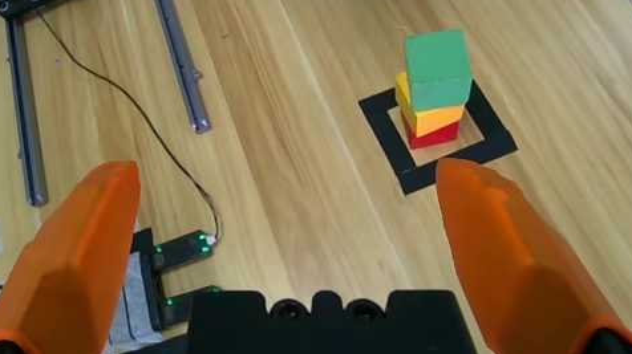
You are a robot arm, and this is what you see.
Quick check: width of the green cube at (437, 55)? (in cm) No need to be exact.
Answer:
About 4 centimetres.
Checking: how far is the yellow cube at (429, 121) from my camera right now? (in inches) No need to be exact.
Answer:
About 16 inches.
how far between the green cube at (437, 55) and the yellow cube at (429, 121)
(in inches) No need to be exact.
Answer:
About 2 inches.
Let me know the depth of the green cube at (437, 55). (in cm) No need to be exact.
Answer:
About 36 centimetres.
